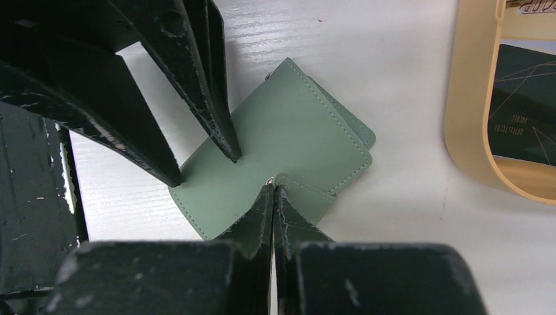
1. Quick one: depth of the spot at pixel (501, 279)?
18.0 centimetres
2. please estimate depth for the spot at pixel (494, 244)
17.8 centimetres
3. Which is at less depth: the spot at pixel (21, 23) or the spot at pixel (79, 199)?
the spot at pixel (21, 23)
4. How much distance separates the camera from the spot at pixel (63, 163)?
18.8 centimetres
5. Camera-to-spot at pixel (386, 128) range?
17.6 centimetres
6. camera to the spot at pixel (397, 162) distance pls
17.7 centimetres
